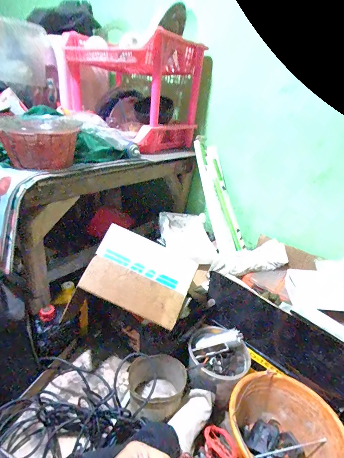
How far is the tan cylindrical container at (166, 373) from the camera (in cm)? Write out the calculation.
Endpoints: (158, 354), (157, 421)
Real size: about 19.4 cm
Size in the image = sqrt((158 - 157)^2 + (421 - 354)^2) = 67 px
Focal length: about 260 px
Distance = focal length * real size / size in the image = 260 * 19.4 / 67 = 75.3 cm
